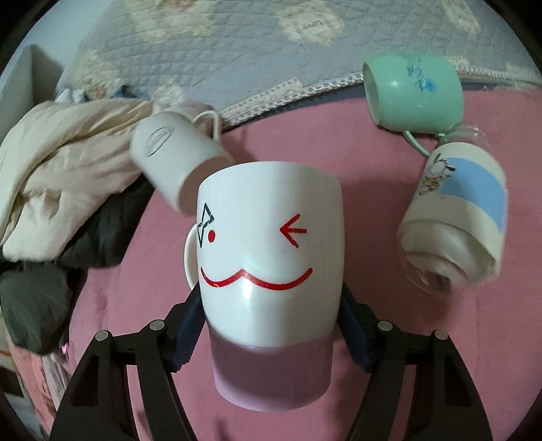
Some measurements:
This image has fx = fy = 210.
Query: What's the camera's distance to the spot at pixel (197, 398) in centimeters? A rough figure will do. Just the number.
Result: 14
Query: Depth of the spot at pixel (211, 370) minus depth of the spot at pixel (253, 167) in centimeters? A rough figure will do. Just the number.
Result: 7
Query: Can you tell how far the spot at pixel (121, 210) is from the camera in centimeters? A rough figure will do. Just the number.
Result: 25
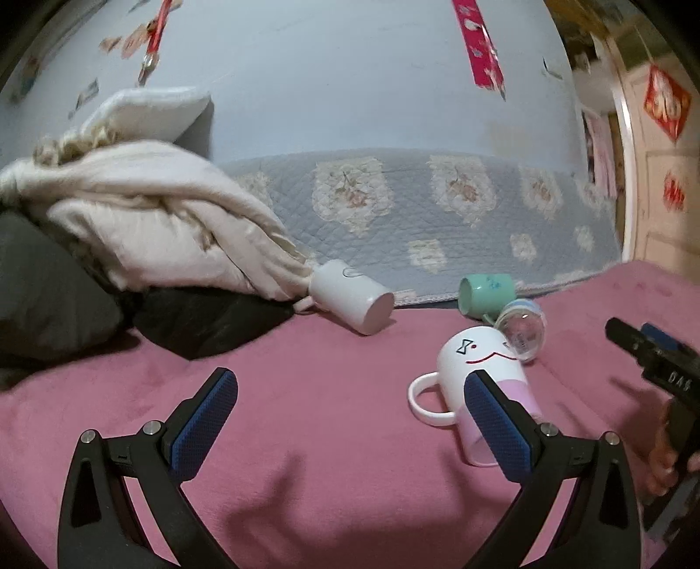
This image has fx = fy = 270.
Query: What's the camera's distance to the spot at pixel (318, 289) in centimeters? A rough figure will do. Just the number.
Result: 41
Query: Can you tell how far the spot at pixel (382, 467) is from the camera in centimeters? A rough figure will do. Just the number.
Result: 16
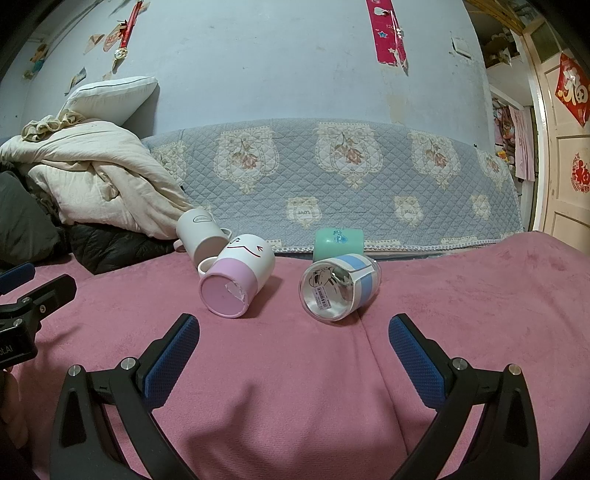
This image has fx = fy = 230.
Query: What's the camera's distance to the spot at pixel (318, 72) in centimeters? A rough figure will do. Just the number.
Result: 59
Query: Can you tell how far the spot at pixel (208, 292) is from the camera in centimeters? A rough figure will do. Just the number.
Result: 25
